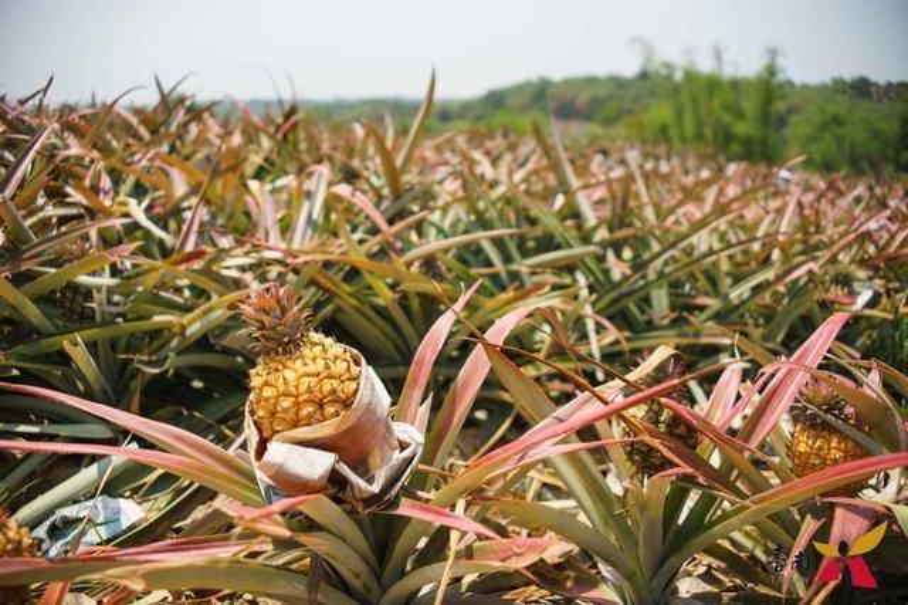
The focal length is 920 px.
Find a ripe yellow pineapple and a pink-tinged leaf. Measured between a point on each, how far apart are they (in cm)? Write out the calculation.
Ripe yellow pineapple: at (295, 365), depth ≈ 107.0 cm
Pink-tinged leaf: at (573, 421), depth ≈ 108.5 cm
Difference in the image plane ≈ 33.4 cm
Depth difference = 108.5 − 107.0 = 1.5 cm
Straight-line distance = √(difference in the image plane² + depth difference²) = √(33.4² + 1.5²) = 33.4 cm
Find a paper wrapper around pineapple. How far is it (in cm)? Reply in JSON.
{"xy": [341, 453], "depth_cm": 109.9}
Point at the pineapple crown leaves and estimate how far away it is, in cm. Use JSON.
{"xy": [275, 320], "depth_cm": 107.1}
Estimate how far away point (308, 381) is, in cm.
106.9
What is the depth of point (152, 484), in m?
1.616
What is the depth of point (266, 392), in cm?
107.7
